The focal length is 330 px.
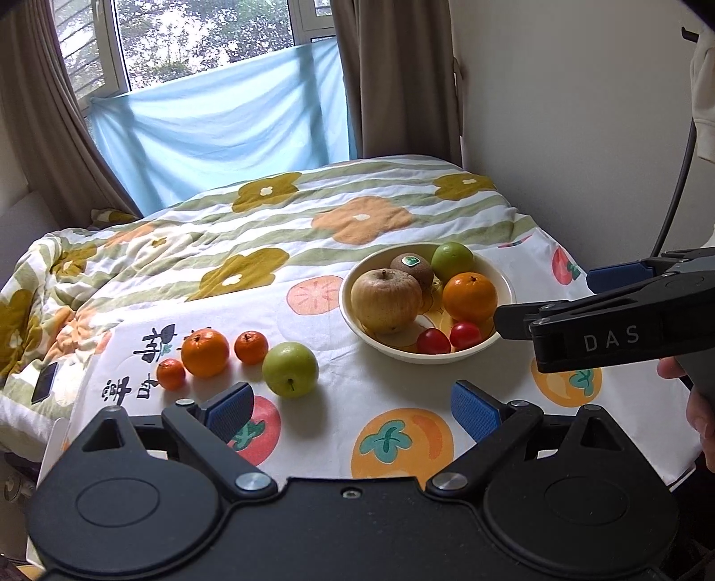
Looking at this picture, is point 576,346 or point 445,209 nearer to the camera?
point 576,346

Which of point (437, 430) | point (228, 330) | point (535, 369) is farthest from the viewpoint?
point (228, 330)

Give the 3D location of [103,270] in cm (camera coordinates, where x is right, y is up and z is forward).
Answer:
(-89.6, 14.6, 95.2)

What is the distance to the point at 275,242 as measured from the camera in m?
0.91

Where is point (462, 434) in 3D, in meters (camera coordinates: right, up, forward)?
(0.099, -0.110, 0.272)

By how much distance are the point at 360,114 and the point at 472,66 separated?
573mm

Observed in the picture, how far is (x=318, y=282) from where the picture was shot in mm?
464

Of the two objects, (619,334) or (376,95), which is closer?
(619,334)

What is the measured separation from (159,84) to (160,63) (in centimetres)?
13.0

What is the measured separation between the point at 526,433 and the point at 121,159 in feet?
6.30

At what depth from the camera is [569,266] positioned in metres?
0.38

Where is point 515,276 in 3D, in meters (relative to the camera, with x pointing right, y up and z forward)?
(0.228, 0.047, 0.422)

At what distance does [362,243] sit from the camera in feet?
2.83

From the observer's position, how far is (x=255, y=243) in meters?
0.92

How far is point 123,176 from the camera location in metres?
1.35

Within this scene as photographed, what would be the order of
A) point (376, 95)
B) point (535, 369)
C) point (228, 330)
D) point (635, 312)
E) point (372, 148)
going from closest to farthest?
point (635, 312)
point (535, 369)
point (228, 330)
point (376, 95)
point (372, 148)

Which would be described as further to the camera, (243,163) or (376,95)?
(243,163)

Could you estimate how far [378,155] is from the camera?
147.1 centimetres

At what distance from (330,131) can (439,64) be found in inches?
25.24

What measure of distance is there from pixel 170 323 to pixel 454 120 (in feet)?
4.77

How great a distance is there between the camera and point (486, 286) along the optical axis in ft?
1.09

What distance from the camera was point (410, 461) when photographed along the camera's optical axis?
26.1 centimetres

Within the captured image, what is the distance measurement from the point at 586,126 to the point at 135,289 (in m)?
1.42
